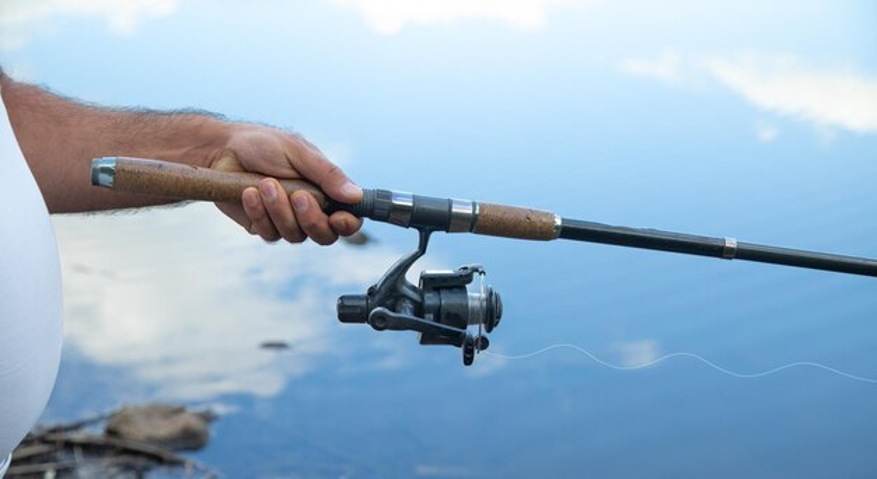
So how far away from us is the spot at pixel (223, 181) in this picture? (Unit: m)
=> 1.184
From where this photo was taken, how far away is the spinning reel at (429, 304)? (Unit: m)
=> 1.217
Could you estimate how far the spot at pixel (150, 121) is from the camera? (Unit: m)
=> 1.350
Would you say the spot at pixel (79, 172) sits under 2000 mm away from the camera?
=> Yes
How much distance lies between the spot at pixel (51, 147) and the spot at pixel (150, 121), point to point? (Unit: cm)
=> 8.6
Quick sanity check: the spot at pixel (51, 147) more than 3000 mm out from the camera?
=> No
